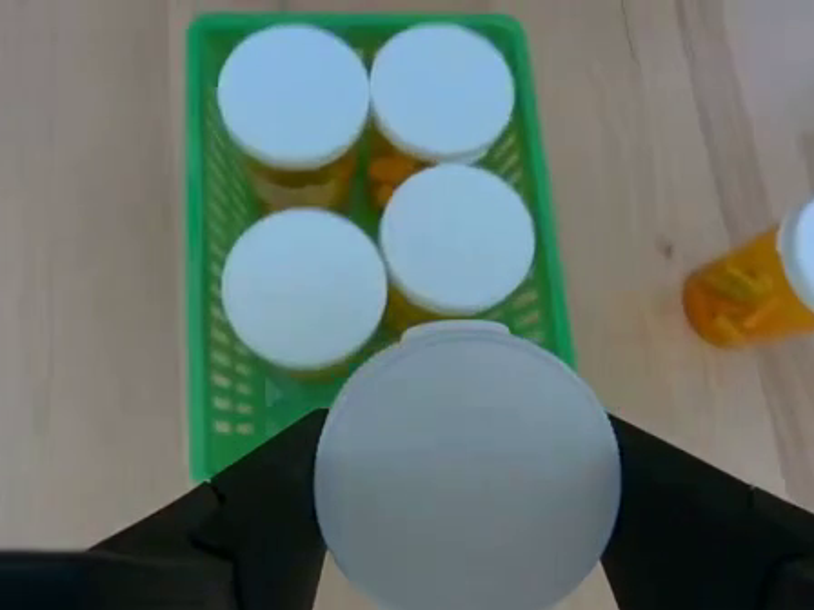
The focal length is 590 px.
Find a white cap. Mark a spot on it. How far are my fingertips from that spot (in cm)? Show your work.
Where the fingertips would meet: at (437, 435), depth: about 11.0 cm
White cap: at (295, 84), depth: about 17.3 cm
Forward = object depth - fingertip depth = 17.3 - 11.0 = 6.3 cm
Right of the fingertips: about -3.6 cm
Down from the fingertips: about -9.2 cm
Distance = sqrt(forward^2 + right^2 + down^2) = sqrt(6.3^2 + (-3.6)^2 + (-9.2)^2) = 11.7 cm
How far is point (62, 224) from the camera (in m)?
0.227
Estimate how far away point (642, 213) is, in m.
0.256
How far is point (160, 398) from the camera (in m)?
0.218
